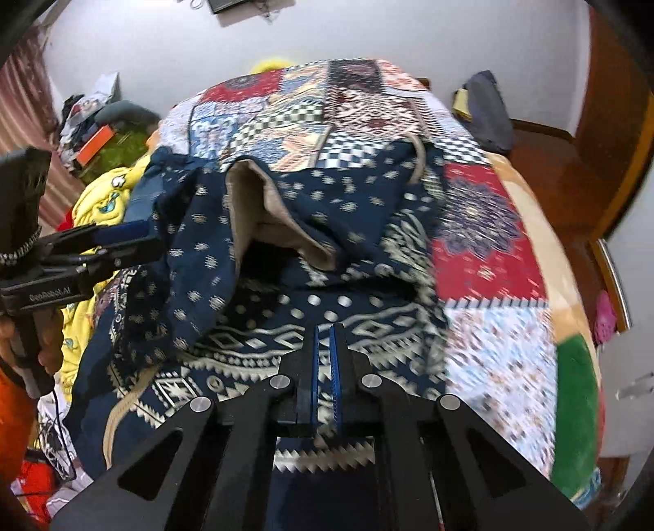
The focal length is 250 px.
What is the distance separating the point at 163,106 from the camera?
1151mm

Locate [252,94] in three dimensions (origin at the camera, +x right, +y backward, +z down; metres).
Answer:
(-0.181, -0.554, -0.486)

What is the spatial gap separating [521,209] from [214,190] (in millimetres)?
321

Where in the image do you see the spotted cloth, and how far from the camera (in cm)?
[196, 266], 17.4 cm

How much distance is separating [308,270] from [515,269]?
0.615ft

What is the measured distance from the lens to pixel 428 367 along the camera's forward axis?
148mm

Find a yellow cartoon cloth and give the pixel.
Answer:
[98, 192]

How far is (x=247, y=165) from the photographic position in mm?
156

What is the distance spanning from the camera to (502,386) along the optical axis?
0.13 meters

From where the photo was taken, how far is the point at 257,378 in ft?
0.52

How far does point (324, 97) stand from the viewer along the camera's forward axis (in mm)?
438

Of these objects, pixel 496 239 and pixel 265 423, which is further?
pixel 496 239

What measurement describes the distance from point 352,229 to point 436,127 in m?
0.35

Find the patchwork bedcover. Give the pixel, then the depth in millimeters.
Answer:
(482,245), 196 millimeters

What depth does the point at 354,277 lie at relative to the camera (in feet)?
0.62

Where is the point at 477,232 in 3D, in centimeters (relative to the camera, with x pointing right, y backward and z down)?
(15.2, -20.5, -3.7)

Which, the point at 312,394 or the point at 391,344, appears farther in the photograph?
the point at 391,344

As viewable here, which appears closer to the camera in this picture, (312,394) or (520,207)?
(312,394)

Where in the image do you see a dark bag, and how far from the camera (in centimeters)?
(487, 110), 89.7 centimeters

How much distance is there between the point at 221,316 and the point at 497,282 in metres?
0.23

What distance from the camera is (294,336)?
182 millimetres
